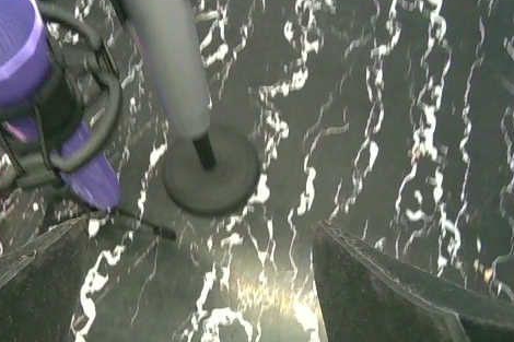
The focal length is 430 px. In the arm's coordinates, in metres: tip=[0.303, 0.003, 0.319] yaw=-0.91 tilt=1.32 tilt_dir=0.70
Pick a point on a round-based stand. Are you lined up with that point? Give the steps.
Round-based stand: at (211, 171)
Spot straight below the gripper: (244, 326)
Offset right in the image ≈ -0.029 m
Offset up in the image ≈ 0.160 m
Image right, in the arm's axes = (cos(yaw), sin(yaw)) = (cos(-0.91), sin(-0.91)) = (0.614, -0.790)
Image up, in the arm's axes = (-sin(yaw), cos(yaw)) = (0.790, 0.614)
Move = offset right × image right + offset up × image up = -0.029 × (0.614, -0.790) + 0.160 × (0.790, 0.614) = (0.109, 0.121) m
Goal = tip + move = (0.303, 0.003) + (0.109, 0.121) = (0.412, 0.124) m
Length of the move = √(0.109² + 0.121²) = 0.163 m
Lined up (within 0.02 m)? 0.163 ≥ 0.02, so no
